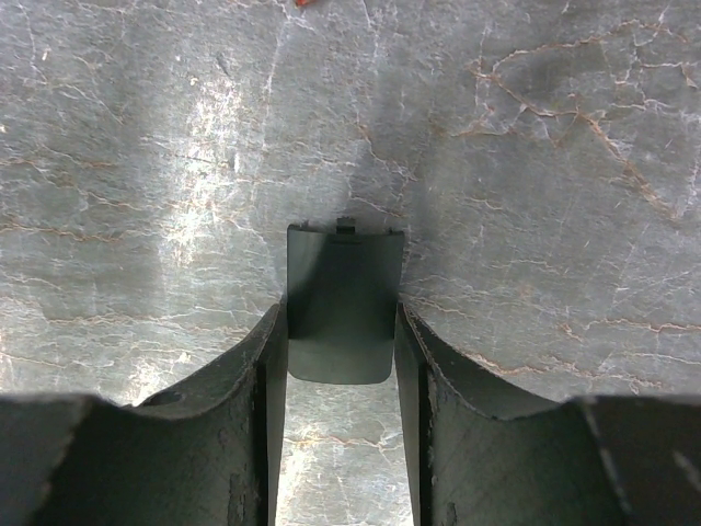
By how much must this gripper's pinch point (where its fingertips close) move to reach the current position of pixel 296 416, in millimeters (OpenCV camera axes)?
(-18, 42, 18)

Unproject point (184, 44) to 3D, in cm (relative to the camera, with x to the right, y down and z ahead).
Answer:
(-4.8, -6.5, 12.5)

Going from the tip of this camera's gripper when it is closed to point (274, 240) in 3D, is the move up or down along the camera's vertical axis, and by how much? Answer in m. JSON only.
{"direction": "up", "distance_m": 0.026}

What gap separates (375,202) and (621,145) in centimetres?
7.9

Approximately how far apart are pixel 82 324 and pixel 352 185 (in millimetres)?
111

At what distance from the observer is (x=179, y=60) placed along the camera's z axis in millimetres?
127

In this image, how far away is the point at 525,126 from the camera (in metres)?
0.13

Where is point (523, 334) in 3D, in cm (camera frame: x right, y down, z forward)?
(6.3, 2.6, 15.4)

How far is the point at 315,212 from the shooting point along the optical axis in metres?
0.14

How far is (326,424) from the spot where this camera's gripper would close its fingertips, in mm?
49

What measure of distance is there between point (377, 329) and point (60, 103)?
0.12 meters

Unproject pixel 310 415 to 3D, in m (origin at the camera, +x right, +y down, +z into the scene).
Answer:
(-0.015, 0.059, 0.167)

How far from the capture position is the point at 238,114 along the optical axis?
0.13 m

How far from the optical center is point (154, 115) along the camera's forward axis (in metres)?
0.13

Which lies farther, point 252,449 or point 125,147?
point 125,147

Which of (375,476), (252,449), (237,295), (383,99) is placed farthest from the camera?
(375,476)

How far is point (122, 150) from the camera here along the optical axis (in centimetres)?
13.5

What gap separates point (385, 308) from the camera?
14.4 centimetres

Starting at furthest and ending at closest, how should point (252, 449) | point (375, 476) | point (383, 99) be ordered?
point (375, 476) > point (383, 99) > point (252, 449)

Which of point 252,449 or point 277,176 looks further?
point 277,176

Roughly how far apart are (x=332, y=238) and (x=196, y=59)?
0.220ft

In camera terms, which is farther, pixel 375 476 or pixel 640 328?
pixel 375 476

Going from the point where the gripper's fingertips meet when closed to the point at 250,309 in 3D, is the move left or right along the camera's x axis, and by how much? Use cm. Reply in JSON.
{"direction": "left", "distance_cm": 3.3}

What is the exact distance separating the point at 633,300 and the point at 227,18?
0.16 m

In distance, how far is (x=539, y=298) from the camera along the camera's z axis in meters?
0.15

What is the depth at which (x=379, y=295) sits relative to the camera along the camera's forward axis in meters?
0.14

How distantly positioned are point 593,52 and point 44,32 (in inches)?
6.36
